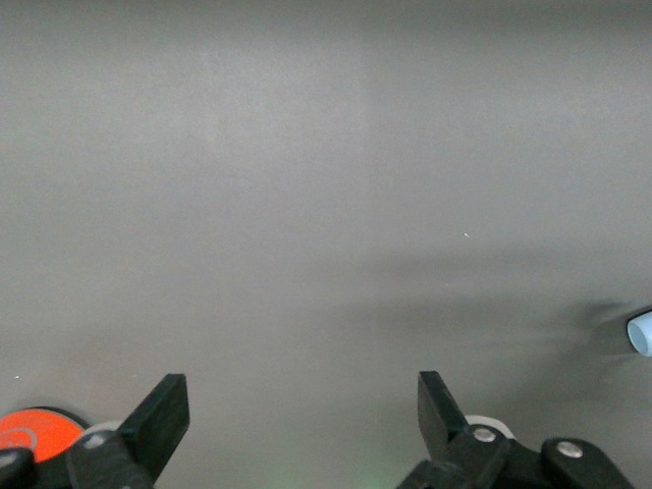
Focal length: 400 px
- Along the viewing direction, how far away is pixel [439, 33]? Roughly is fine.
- approx. 509 millimetres
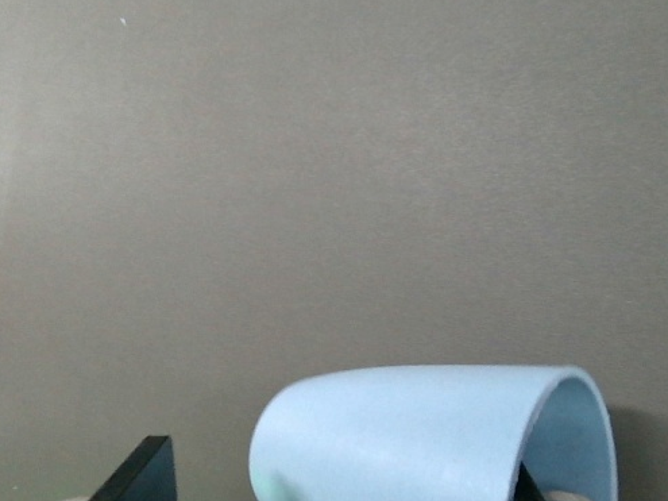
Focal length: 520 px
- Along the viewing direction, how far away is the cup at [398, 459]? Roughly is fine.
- approx. 128 millimetres
